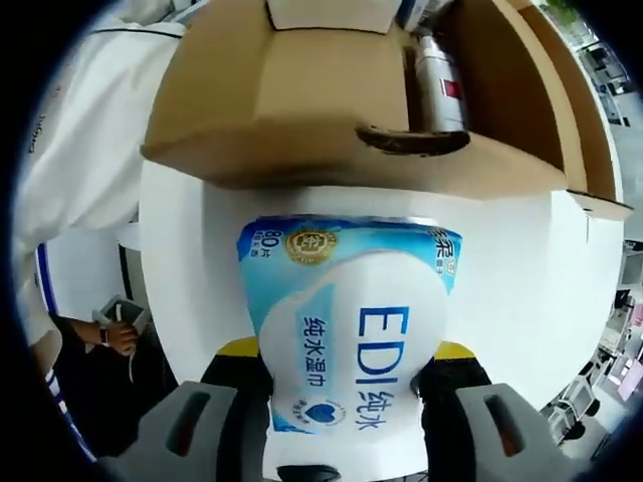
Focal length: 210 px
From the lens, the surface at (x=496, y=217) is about 137 mm away.
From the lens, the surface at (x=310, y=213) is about 131 mm away.
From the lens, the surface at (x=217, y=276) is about 136 mm away.
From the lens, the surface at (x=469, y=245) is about 139 mm away.
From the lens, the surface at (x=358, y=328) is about 64 mm away.
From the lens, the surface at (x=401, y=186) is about 118 mm away.
